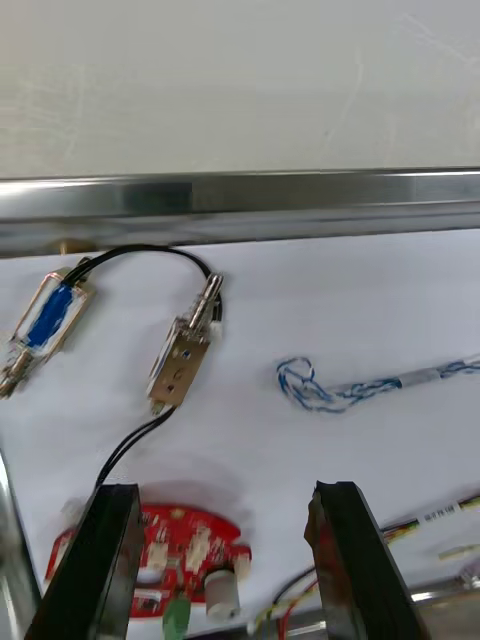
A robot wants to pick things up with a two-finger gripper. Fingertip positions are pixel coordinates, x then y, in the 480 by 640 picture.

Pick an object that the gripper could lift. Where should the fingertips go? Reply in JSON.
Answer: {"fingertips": [[141, 336], [216, 376]]}

